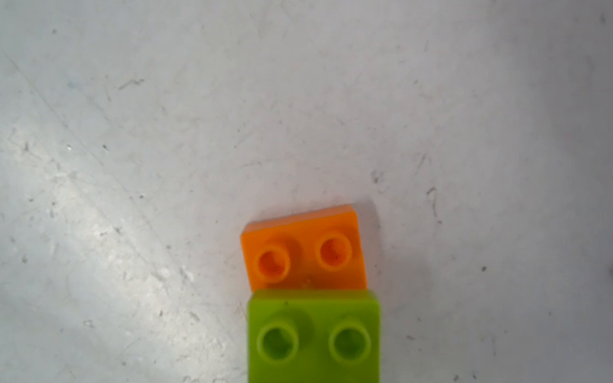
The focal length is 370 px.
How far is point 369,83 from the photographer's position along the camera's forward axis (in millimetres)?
102

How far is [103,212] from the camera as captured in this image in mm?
105

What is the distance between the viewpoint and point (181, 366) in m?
0.112

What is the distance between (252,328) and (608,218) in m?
0.108

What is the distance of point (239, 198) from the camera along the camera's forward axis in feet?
0.346

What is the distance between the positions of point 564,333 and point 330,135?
0.309ft

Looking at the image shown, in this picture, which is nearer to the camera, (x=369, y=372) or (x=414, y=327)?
(x=369, y=372)

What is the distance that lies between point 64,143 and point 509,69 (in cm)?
12.3

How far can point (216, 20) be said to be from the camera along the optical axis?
0.324 feet

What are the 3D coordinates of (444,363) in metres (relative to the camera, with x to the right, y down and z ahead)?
(0.044, 0.051, 0.114)

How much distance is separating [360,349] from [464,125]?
0.210 feet

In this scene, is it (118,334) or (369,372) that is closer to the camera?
(369,372)

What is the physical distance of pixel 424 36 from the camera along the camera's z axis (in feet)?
0.330

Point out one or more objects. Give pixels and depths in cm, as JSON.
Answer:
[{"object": "long lime green lego brick", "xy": [314, 368], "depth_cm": 8.1}, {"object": "square orange brick", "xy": [302, 249], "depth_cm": 9.7}]

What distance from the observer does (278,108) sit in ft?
0.335

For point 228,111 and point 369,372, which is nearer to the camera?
point 369,372

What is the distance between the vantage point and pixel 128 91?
10.1 cm

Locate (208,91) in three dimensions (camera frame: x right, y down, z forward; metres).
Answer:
(-0.026, -0.025, 0.101)
